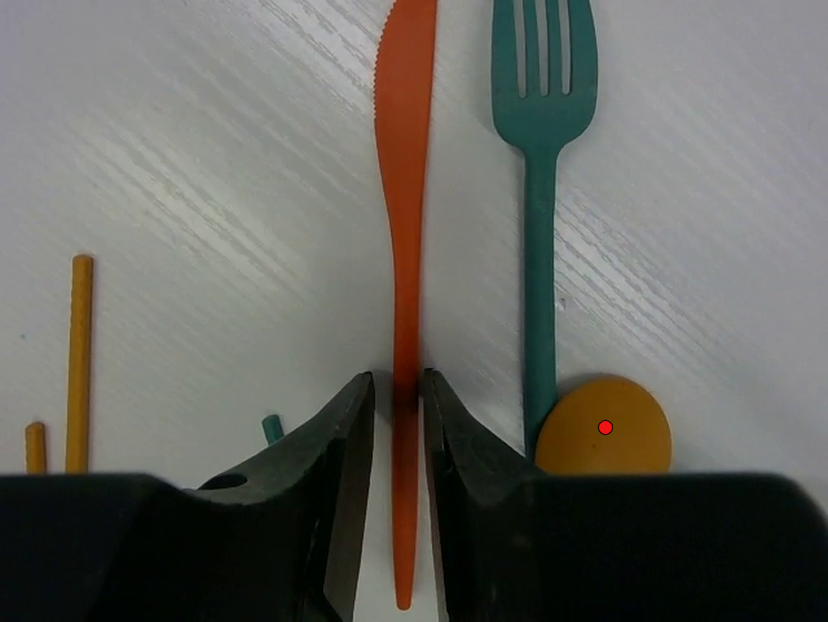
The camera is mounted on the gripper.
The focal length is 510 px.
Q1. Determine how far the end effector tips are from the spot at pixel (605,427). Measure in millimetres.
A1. 59

